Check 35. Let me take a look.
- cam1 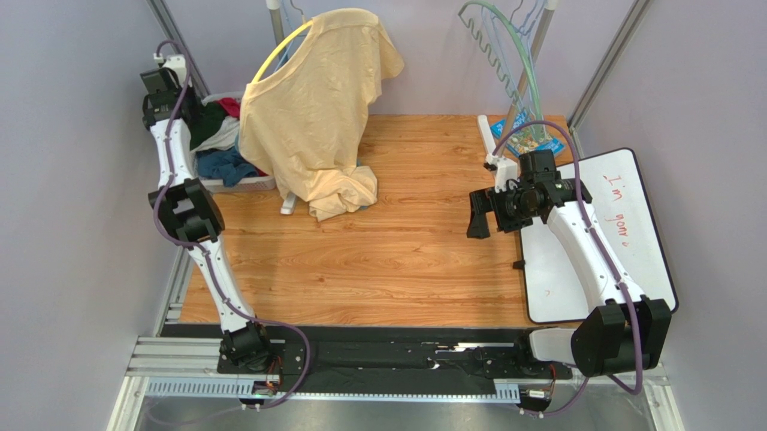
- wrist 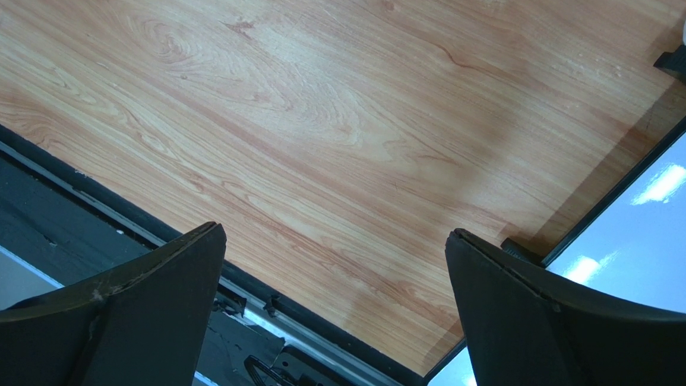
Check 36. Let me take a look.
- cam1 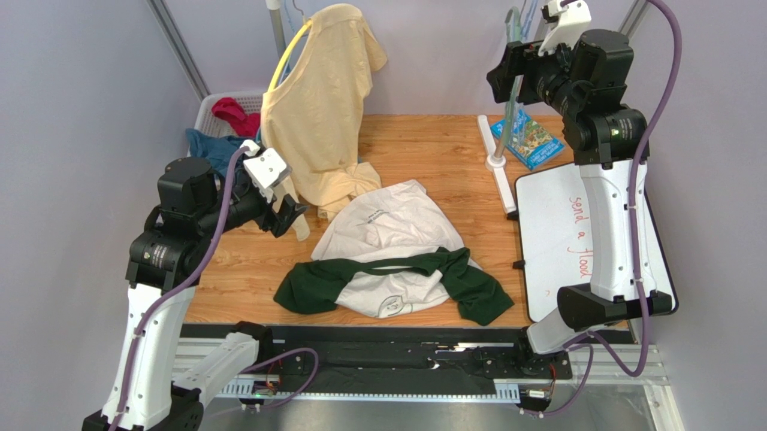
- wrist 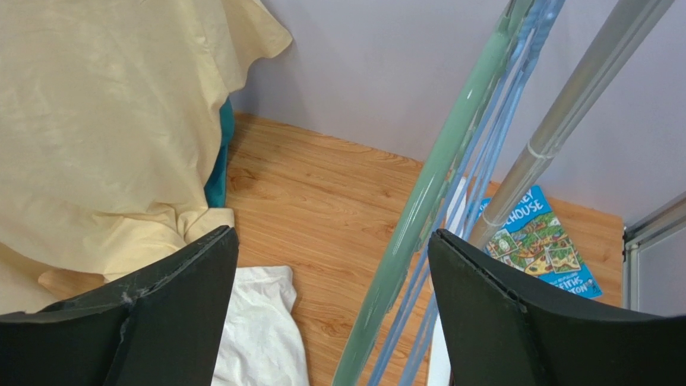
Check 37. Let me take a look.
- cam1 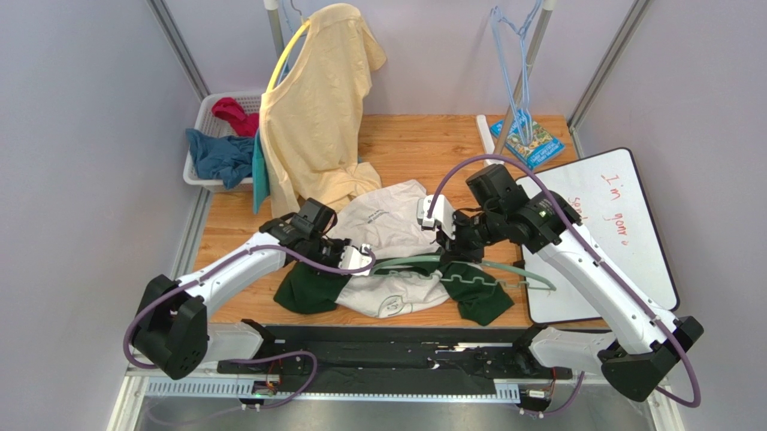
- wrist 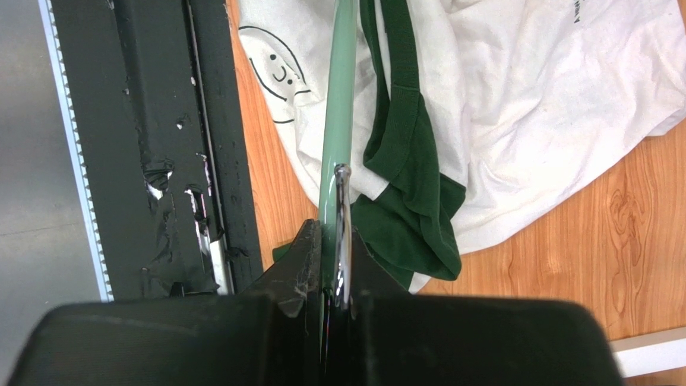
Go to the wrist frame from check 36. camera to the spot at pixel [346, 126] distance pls The range from the camera to the spot at pixel [346, 126] is 72.3 cm.
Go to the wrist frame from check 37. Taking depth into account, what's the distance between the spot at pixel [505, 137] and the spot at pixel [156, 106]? The segment joining the spot at pixel [505, 137] and the spot at pixel [156, 106] has a length of 33.0 cm.
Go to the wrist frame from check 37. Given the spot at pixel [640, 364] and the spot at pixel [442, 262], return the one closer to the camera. Out of the spot at pixel [640, 364] and the spot at pixel [442, 262], closest to the camera is the spot at pixel [442, 262].
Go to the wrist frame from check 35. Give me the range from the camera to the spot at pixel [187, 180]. The spot at pixel [187, 180] sits 34.9 cm from the camera.
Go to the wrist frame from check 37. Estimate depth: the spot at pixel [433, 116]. Seen from the camera, the spot at pixel [433, 116] lies at a depth of 32.0 cm.
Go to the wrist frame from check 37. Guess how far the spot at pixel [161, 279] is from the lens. The z-distance from the camera to the spot at pixel [161, 279] is 38.0 cm.
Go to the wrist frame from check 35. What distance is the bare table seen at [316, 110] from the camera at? The z-distance from the camera to the bare table seen at [316, 110] is 29.3 cm.
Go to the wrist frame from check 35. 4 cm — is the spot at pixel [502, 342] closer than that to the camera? No
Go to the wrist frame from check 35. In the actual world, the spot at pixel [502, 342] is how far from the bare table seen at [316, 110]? As the crow flies, the spot at pixel [502, 342] to the bare table seen at [316, 110] is 22.7 cm.
